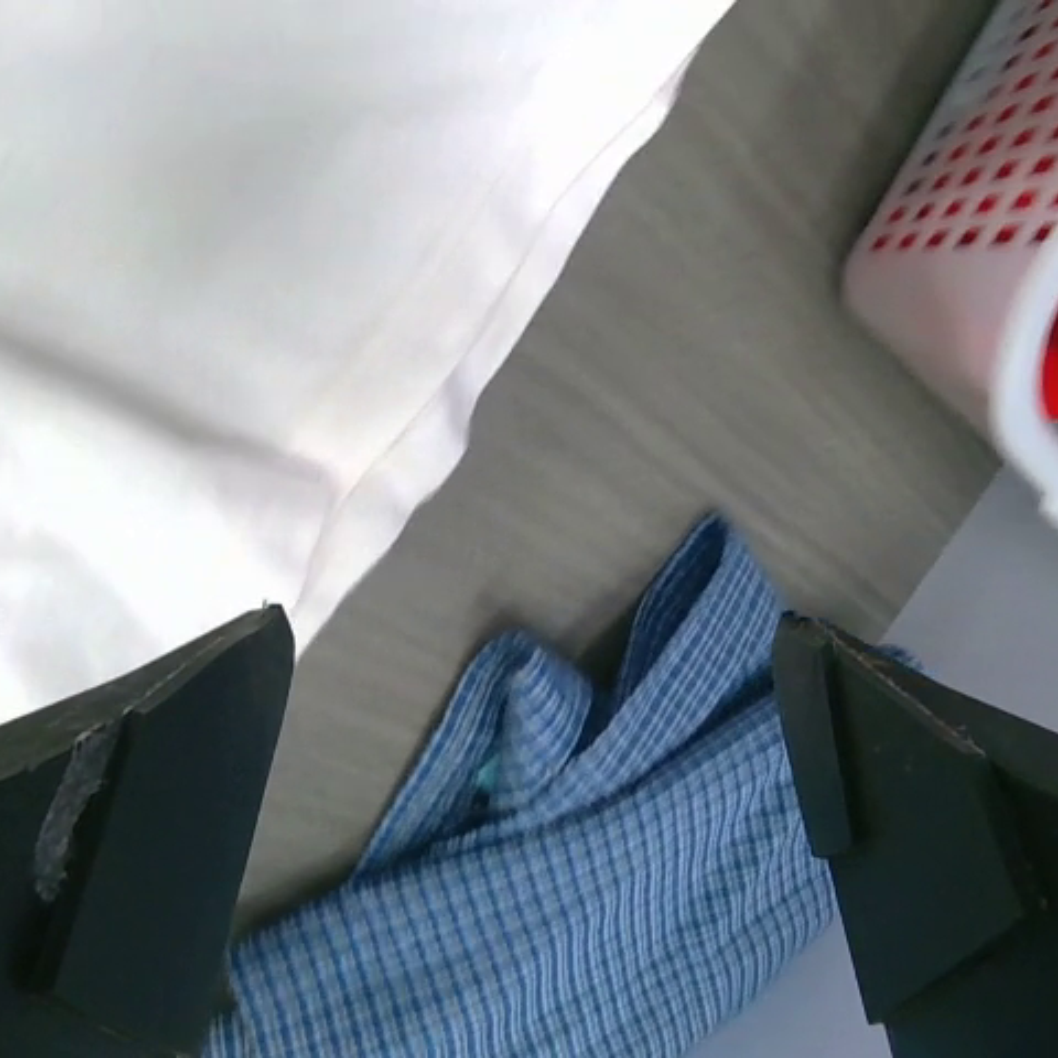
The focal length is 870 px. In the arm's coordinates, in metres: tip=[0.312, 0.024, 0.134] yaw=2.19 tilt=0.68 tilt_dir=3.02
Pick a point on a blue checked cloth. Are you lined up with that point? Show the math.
Blue checked cloth: at (587, 876)
Where the gripper would land if lowered straight down: (343, 450)
Offset right in the image ≈ 0.063 m
Offset up in the image ≈ -0.153 m
Image right, in the arm's axes = (cos(yaw), sin(yaw)) = (cos(2.19), sin(2.19)) = (-0.580, 0.814)
Image up, in the arm's axes = (-sin(yaw), cos(yaw)) = (-0.814, -0.580)
Move = offset right × image right + offset up × image up = 0.063 × (-0.580, 0.814) + (-0.153) × (-0.814, -0.580) = (0.088, 0.140) m
Goal = tip + move = (0.312, 0.024) + (0.088, 0.140) = (0.400, 0.164) m
Length of the move = √(0.088² + 0.140²) = 0.165 m
Lined up (within 0.02 m)? 0.165 ≥ 0.02, so no
